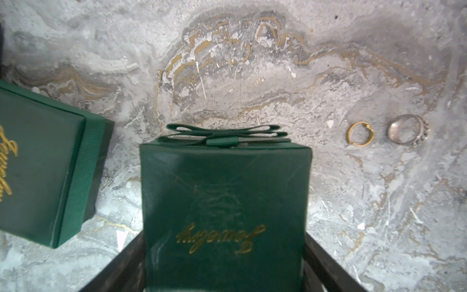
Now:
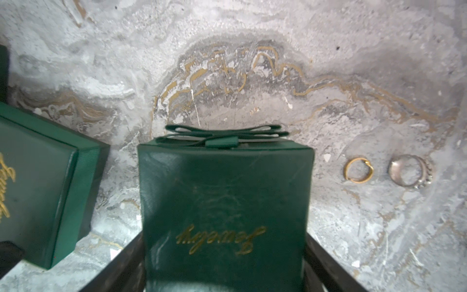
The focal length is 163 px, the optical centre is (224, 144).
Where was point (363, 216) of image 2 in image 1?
[365, 179]
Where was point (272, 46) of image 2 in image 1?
[274, 16]
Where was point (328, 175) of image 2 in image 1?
[332, 140]
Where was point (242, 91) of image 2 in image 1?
[247, 62]
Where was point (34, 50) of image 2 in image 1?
[30, 26]
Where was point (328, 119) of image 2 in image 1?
[330, 86]
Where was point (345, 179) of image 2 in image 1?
[348, 143]
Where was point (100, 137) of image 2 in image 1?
[103, 114]
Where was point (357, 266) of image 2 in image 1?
[362, 228]
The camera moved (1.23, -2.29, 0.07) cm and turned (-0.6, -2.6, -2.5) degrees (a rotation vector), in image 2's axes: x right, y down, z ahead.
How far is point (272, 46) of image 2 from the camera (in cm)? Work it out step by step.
In image 1: (274, 16)
Lens distortion: small, but non-square pixels can throw off triangulation
Depth ≈ 12.3 cm
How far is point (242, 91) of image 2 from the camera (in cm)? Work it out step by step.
In image 1: (247, 62)
Lens distortion: small, but non-square pixels can throw off triangulation
Depth ≈ 12.7 cm
